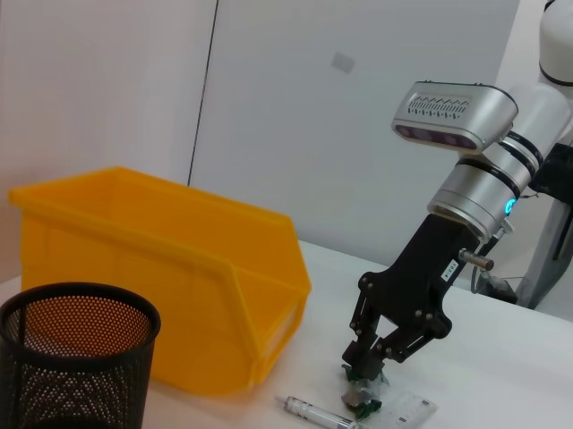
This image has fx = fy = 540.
The z-distance from the camera to the spot at pixel (357, 79) is 77.5 centimetres.
The z-distance from the camera to the spot at pixel (99, 83) is 57.6 centimetres.
The z-distance from the camera to the spot at pixel (108, 192) is 52.7 centimetres.
